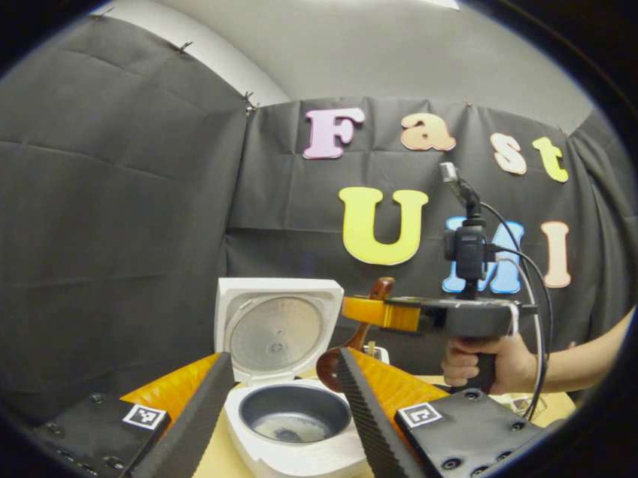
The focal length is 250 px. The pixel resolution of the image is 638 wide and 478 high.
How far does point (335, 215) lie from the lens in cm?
101.7

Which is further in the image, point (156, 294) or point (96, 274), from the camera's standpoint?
point (156, 294)

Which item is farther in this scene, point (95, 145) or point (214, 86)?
point (214, 86)

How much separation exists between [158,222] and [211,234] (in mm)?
292

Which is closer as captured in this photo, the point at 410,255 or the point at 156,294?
the point at 156,294

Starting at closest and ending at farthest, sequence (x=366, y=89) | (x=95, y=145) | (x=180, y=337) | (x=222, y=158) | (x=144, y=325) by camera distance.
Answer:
(x=95, y=145), (x=144, y=325), (x=180, y=337), (x=222, y=158), (x=366, y=89)

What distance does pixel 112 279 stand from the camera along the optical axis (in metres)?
0.537

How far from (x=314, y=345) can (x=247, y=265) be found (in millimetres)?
659

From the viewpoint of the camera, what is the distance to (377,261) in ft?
3.071

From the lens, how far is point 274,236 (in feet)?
3.484

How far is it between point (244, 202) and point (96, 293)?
2.681 feet

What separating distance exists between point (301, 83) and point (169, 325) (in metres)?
2.966

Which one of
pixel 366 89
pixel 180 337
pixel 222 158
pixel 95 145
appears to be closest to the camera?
pixel 95 145

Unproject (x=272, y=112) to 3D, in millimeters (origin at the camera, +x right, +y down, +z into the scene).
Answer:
(-235, -831, 1187)

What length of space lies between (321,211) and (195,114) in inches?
30.05

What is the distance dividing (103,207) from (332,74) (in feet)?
8.703

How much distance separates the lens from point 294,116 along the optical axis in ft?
3.750

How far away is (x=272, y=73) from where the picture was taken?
6.950 feet

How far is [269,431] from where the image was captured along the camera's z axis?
35.9 cm

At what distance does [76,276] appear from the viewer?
414 millimetres

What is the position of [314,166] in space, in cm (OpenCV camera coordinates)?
(-1.5, -38.6, 108.2)

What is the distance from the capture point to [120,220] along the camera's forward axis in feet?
1.879

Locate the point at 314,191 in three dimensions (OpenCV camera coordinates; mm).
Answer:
(-18, -244, 1062)
